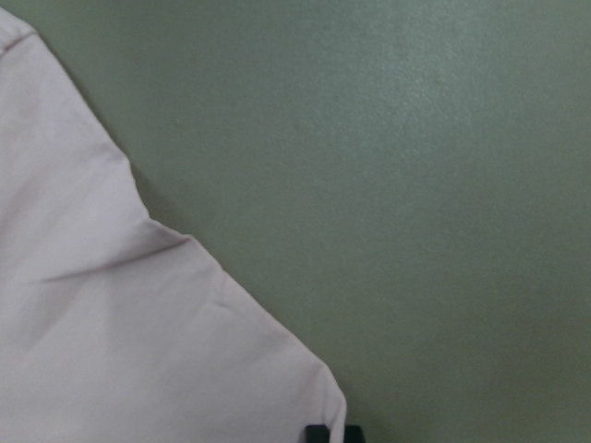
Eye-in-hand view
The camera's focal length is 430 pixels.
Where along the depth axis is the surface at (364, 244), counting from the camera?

Around 15.9 cm.

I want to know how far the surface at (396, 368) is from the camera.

Around 15.5 cm.

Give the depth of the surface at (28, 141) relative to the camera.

Around 16.5 cm.

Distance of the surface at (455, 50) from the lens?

Around 16.4 cm.

